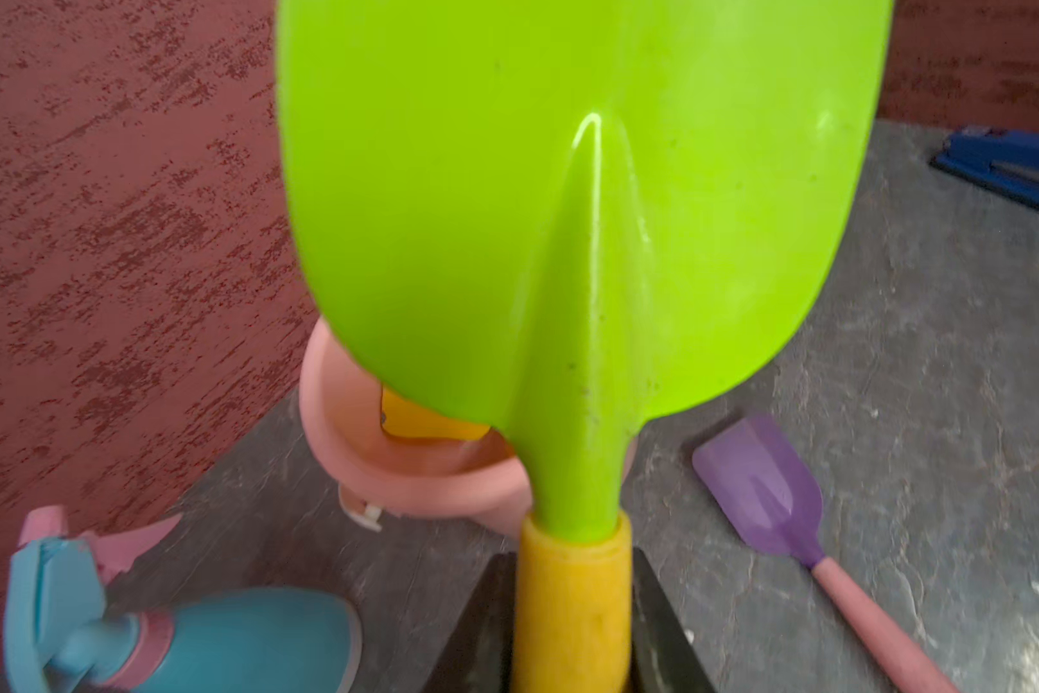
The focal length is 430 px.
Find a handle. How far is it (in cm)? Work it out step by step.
Pixel: (573, 579)
Endpoints: (515, 613), (630, 615)
Apparent span = sqrt((630 - 515)^2 + (615 - 613)^2) = 115 px
Real span ≈ 1.7 cm
Distance from the camera = focal length * real span / apparent span = 430 * 1.7 / 115 = 6.4 cm
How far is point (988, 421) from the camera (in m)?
0.328
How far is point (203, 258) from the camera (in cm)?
41.8
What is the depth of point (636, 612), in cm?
7.4
